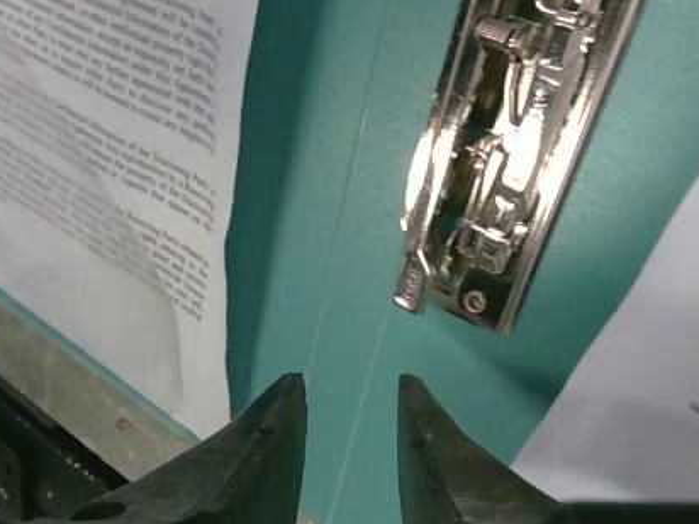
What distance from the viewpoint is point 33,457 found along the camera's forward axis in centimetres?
32.8

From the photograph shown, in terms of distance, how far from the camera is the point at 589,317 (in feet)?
0.50

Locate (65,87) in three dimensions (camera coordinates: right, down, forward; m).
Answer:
(-0.097, -0.059, 0.235)

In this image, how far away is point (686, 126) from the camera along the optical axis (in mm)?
132

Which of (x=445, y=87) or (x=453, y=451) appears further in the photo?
(x=445, y=87)

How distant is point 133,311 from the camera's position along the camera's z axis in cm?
25.3

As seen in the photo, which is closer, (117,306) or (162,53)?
(162,53)

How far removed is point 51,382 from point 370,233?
0.20 metres

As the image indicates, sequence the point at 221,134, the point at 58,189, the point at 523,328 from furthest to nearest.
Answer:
the point at 58,189 → the point at 221,134 → the point at 523,328

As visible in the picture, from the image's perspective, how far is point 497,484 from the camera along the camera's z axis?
0.271ft

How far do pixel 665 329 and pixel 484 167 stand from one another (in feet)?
0.18

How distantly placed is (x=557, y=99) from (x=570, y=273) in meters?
0.04

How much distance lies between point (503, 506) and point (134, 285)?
0.654 feet

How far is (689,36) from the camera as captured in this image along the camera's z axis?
12.7 cm

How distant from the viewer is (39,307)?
0.29 m

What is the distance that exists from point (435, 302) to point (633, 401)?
0.05 m

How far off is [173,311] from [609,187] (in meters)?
0.16

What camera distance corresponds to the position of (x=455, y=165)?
0.16m

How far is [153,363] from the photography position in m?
0.26

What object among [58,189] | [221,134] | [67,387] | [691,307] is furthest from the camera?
[67,387]

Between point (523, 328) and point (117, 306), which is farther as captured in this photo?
point (117, 306)

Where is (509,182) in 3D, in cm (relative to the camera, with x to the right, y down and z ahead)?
(3.6, -1.8, 15.2)

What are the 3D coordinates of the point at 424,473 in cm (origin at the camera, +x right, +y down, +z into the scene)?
(1.0, 2.8, 8.7)
